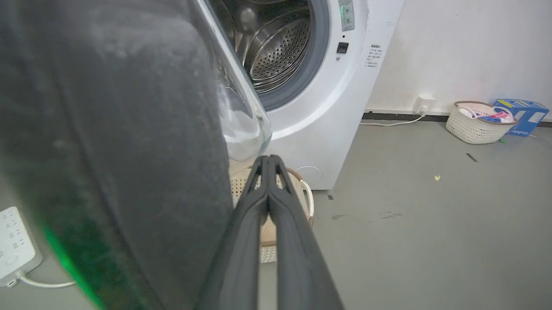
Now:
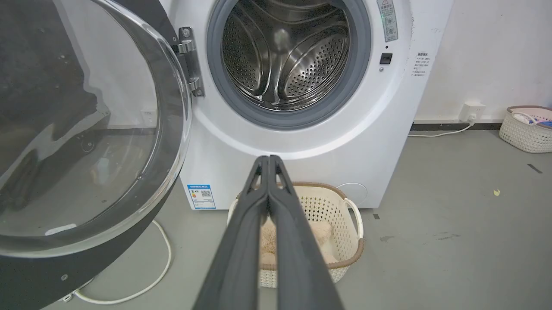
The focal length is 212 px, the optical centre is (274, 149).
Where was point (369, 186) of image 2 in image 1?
[324, 169]
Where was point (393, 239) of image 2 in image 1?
[343, 217]
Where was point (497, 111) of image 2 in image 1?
[445, 105]
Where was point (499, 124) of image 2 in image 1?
[446, 116]
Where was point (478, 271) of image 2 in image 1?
[414, 245]
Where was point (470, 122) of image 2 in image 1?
[421, 114]
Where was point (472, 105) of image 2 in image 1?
[424, 98]
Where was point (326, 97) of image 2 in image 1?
[286, 82]
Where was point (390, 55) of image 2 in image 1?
[346, 44]
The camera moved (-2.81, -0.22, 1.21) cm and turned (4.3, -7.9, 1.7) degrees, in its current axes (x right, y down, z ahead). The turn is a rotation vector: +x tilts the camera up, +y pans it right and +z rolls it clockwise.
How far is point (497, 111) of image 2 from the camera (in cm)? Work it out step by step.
In image 1: (445, 105)
Lens distortion: too large to triangulate
Estimated depth ~ 105.6 cm
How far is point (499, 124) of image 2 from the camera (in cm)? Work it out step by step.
In image 1: (446, 116)
Lens distortion: too large to triangulate
Estimated depth ~ 109.0 cm
